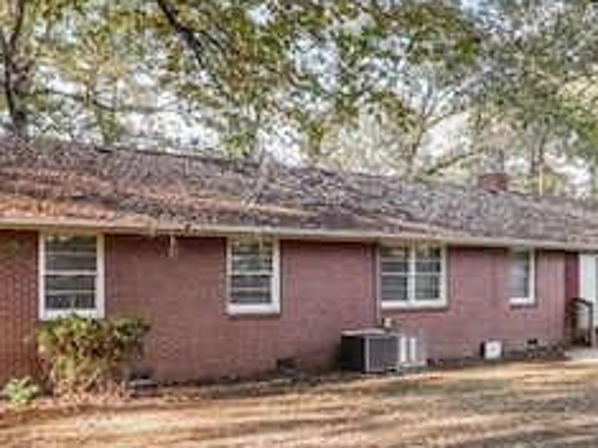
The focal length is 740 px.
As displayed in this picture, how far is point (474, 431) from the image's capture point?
7391 millimetres

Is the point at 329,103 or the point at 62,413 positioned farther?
the point at 62,413

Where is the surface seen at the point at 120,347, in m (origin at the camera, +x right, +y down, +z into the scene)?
(-2.31, 1.71, 10.59)

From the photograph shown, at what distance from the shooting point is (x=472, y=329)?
1463 cm

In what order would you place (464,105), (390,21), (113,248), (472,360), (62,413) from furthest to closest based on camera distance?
(464,105) → (472,360) → (113,248) → (62,413) → (390,21)

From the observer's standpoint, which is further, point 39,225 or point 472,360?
point 472,360

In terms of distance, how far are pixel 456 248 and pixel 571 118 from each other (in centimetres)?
376

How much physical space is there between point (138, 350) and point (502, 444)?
578 centimetres

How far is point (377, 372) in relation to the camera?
1245cm

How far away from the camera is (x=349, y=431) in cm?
775

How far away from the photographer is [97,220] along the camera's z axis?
35.9 ft

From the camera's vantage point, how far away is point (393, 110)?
253 inches

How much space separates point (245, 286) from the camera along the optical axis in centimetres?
1240

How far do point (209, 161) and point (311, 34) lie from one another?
8.90m

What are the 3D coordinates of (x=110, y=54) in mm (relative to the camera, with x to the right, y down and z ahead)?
(-4172, -3866, 19027)

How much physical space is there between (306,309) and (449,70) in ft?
22.8

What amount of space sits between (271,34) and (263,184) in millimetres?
6204

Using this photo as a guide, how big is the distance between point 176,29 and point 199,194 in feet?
21.2

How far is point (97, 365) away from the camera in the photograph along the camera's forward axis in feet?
34.3

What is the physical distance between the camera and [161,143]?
19.4 m

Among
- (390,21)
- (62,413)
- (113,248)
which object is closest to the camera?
(390,21)

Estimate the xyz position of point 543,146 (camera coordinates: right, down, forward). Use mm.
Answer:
(10438, -3305, 30626)

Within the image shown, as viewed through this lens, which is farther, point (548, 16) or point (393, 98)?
point (548, 16)
